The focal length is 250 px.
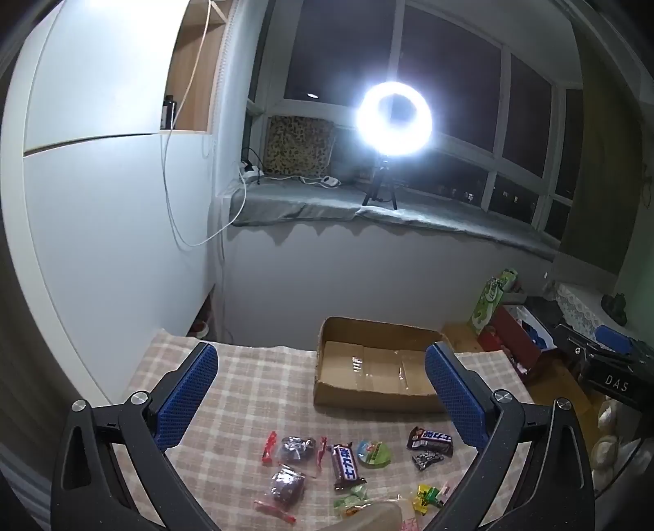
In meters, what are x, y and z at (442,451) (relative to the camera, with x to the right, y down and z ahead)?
(0.193, 0.289, 0.292)

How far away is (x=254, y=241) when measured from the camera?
80.4 cm

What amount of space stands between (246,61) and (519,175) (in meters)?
1.97

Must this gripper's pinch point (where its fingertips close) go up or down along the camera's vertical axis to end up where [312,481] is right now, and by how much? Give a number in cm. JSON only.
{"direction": "down", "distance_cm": 24.5}

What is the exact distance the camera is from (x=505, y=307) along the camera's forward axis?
32.61 inches

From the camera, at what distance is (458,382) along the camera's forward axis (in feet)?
0.25

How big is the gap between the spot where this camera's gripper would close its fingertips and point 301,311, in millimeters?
818

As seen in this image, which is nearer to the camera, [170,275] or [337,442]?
[337,442]

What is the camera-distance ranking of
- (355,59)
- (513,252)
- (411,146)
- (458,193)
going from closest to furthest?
1. (411,146)
2. (513,252)
3. (355,59)
4. (458,193)

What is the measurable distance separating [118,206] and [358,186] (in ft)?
3.60

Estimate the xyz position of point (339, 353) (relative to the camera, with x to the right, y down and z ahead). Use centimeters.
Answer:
(3.2, 16.0, 47.5)

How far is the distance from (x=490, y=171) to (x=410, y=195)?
823 millimetres

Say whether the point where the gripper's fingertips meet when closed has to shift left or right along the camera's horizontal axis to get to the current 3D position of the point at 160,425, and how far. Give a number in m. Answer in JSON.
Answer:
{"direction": "left", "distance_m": 0.052}

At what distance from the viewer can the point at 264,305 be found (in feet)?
3.01

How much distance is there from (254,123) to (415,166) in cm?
101.4

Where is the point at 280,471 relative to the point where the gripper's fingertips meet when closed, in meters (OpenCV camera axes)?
(-0.052, 0.212, 0.105)

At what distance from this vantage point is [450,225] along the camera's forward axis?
0.82 m

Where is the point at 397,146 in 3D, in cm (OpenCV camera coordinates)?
(26.2, -43.4, 77.3)

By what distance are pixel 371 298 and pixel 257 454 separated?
28.46 inches

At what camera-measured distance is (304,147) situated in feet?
4.17

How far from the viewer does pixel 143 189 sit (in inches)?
13.58

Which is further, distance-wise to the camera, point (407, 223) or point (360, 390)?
point (407, 223)

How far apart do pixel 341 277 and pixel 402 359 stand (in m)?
0.45

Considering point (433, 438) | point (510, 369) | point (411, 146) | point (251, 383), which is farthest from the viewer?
point (411, 146)

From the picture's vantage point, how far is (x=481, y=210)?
1498 millimetres

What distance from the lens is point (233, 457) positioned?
0.858ft

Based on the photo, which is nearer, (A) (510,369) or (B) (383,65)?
(A) (510,369)
